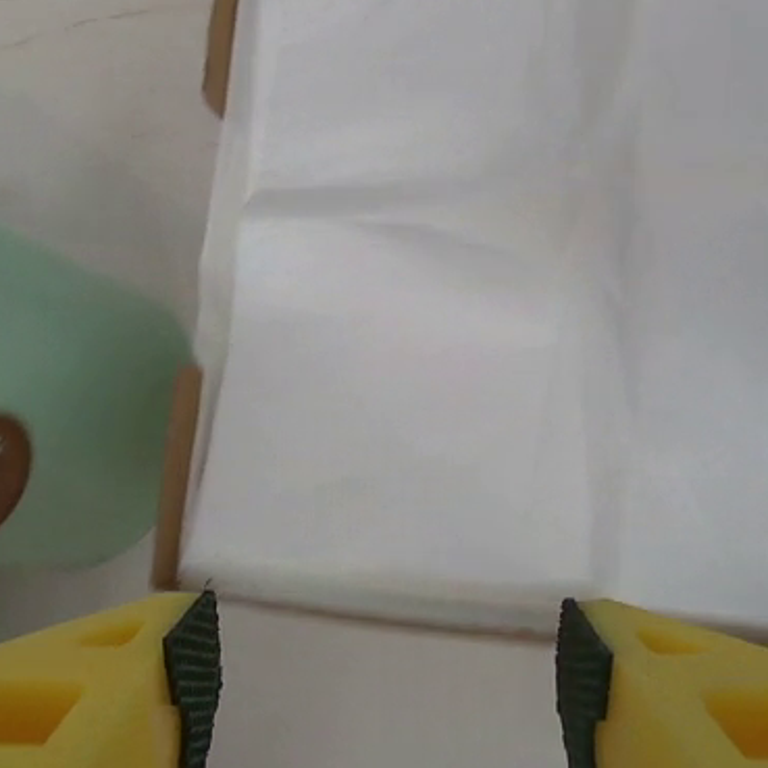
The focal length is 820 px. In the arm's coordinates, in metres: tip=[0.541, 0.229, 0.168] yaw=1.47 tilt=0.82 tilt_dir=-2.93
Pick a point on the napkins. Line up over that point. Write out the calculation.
Napkins: pixel (610, 261)
Spot straight below the gripper: (524, 620)
Offset right in the image ≈ 0.026 m
Offset up in the image ≈ 0.085 m
Image right, in the arm's axes = (cos(yaw), sin(yaw)) = (cos(1.47), sin(1.47)) = (0.101, 0.995)
Image up, in the arm's axes = (-sin(yaw), cos(yaw)) = (-0.995, 0.101)
Move = offset right * image right + offset up * image up = 0.026 * (0.101, 0.995) + 0.085 * (-0.995, 0.101) = (-0.082, 0.034) m
New position = tip + move = (0.541, 0.229) + (-0.082, 0.034) = (0.459, 0.263) m
Length of the move = sqrt((-0.082)^2 + 0.034^2) = 0.089 m
Lined up already (within 0.02 m)? 0.089 >= 0.02, so no
